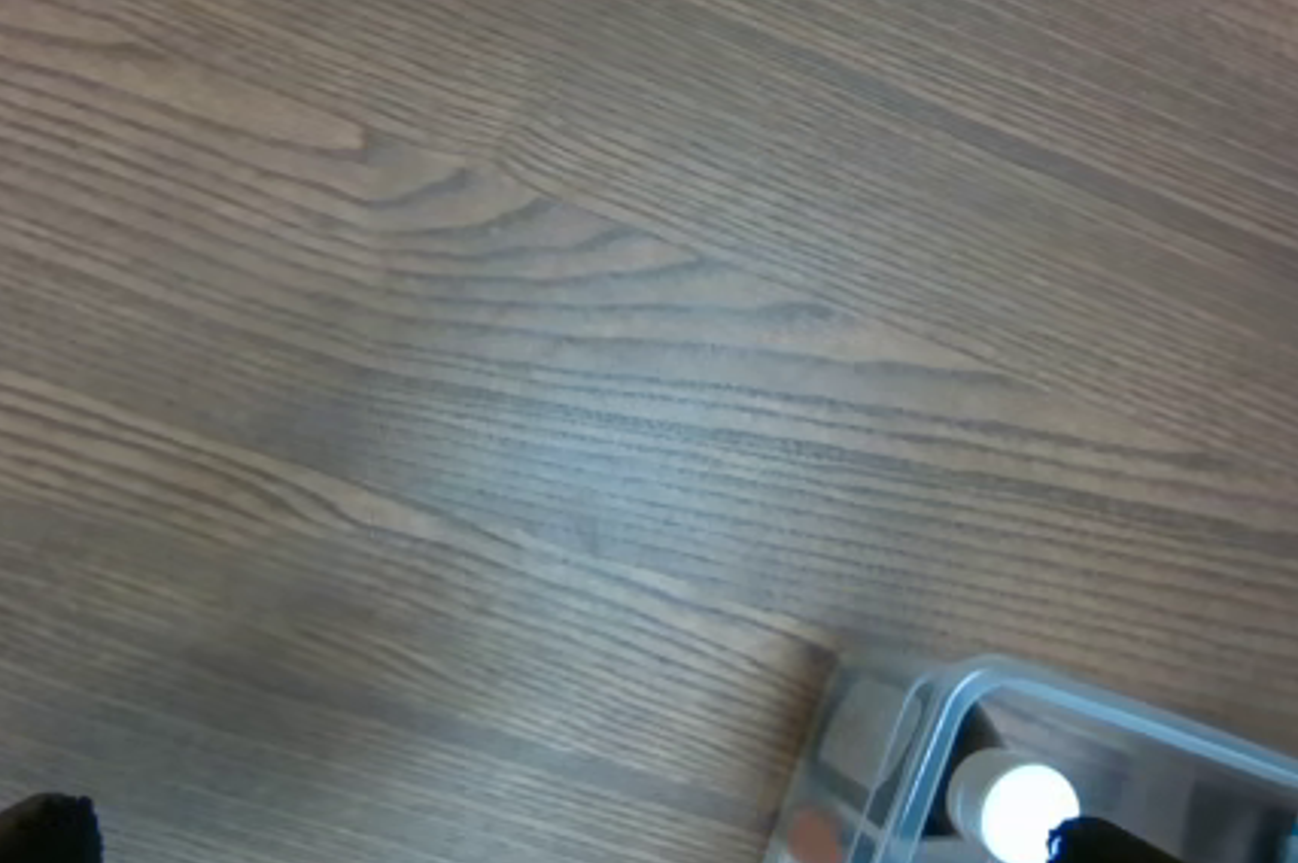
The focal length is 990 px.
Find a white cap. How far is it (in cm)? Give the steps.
Position in the image: (1010, 794)
Endpoints: (982, 846), (1035, 764)
Size in the image = sqrt((1035 - 982)^2 + (846 - 764)^2) = 98 px
True size: about 2.7 cm
Depth = focal length * true size / size in the image = 990 * 2.7 / 98 = 27.3 cm
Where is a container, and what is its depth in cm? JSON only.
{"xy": [1220, 800], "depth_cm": 41.1}
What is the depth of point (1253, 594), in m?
0.413
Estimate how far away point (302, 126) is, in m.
0.348
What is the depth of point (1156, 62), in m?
0.402
